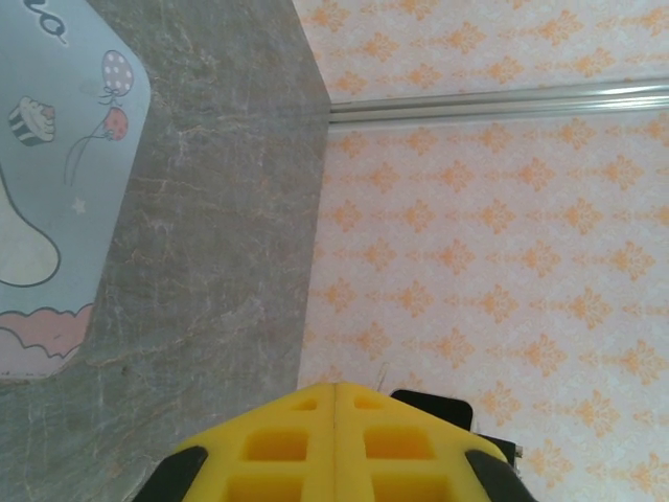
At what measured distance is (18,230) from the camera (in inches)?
4.88

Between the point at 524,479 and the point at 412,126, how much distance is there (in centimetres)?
57.9

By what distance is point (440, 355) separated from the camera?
61.9 cm

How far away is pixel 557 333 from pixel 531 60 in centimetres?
41.1

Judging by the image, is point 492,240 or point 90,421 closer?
point 90,421

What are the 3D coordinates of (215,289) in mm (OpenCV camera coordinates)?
(-103, 34, 375)

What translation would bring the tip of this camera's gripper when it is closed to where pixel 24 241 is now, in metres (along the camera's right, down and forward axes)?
(-0.095, -0.038, 0.032)

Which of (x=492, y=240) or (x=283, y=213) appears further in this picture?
(x=492, y=240)

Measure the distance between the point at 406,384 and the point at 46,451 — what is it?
1.615 ft

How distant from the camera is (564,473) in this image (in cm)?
53.8

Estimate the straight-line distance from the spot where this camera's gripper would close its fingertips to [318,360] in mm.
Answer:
581

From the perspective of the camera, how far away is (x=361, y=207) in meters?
0.723

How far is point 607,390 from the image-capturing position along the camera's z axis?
55.3 centimetres

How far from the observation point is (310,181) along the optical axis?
633 mm

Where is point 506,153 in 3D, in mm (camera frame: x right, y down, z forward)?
(297, -166, 686)

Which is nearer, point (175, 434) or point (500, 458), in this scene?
point (500, 458)

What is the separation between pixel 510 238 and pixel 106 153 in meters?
0.614

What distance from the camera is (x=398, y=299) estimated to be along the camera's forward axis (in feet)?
2.165

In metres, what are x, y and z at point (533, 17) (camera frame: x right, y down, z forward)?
(0.276, -0.318, 0.551)

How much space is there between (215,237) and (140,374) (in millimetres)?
136

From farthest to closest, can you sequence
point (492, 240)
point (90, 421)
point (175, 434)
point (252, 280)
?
point (492, 240) → point (252, 280) → point (175, 434) → point (90, 421)

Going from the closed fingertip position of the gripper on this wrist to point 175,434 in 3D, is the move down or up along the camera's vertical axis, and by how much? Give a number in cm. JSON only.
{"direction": "down", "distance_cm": 10.8}

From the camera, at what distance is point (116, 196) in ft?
0.526

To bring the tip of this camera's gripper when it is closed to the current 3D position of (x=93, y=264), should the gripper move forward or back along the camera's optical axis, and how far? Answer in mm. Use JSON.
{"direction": "forward", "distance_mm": 57}

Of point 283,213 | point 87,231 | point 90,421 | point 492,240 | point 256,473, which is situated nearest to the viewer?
point 256,473

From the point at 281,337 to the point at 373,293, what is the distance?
7.82 inches

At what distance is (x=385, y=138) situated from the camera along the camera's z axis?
0.750 metres
